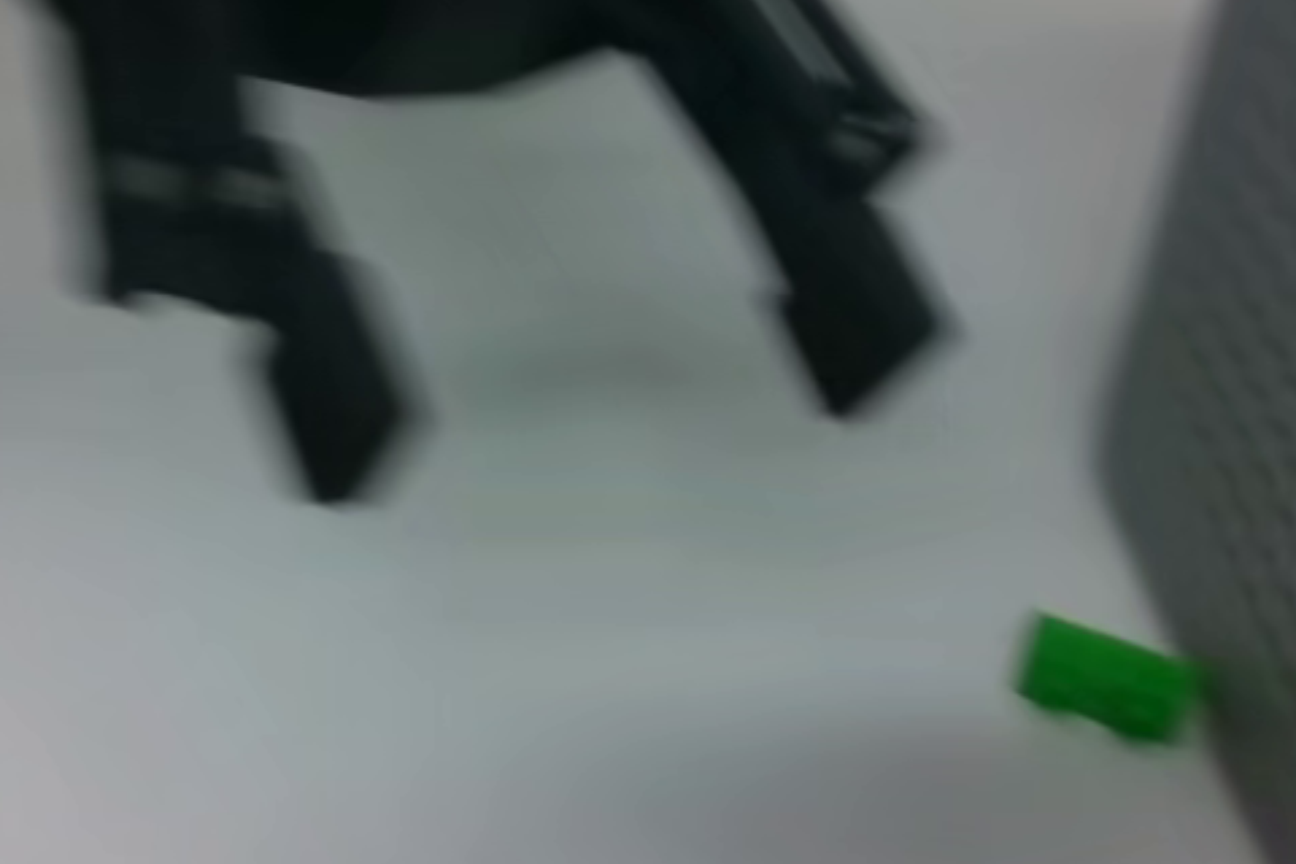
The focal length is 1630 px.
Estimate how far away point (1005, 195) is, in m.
0.44
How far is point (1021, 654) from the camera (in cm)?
31.8
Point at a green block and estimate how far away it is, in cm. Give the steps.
Position in the image: (1105, 676)
Edges: (1094, 723), (1123, 641)
Size in the image = sqrt((1123 - 1094)^2 + (723 - 641)^2) = 87 px
Actual size ≈ 1.7 cm
Depth = focal length * actual size / size in the image = 1630 * 1.7 / 87 = 31.9 cm
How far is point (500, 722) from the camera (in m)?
0.32
